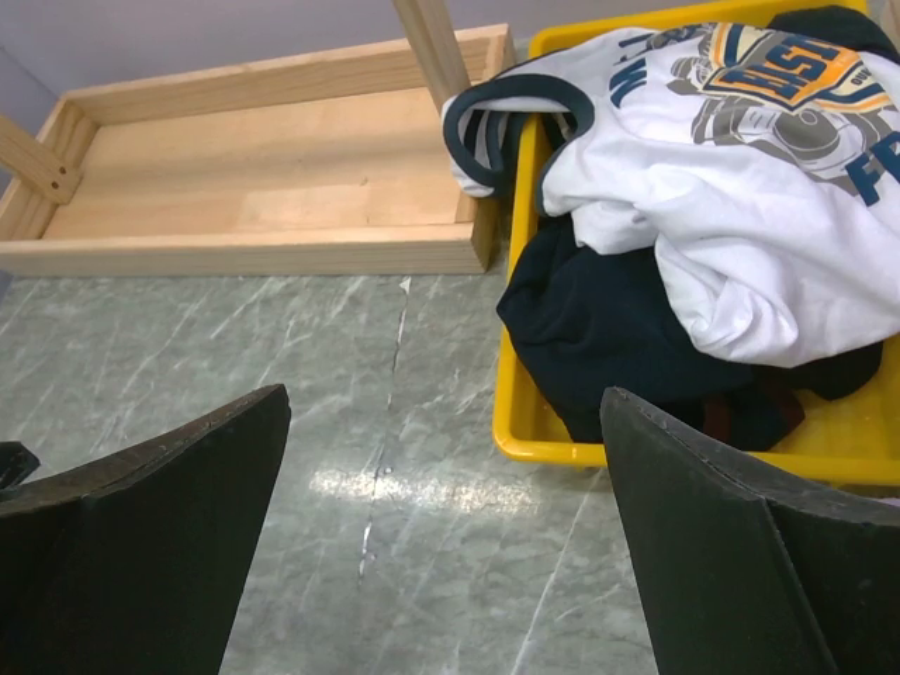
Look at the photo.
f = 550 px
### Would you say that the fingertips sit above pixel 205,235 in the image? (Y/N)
N

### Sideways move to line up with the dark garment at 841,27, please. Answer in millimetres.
Right by 261 millimetres

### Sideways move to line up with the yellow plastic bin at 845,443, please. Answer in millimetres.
Right by 241 millimetres

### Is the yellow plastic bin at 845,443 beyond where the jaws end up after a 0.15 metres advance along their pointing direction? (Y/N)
N

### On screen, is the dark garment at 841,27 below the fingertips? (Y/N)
N

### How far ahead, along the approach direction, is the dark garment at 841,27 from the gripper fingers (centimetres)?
31.8 centimetres

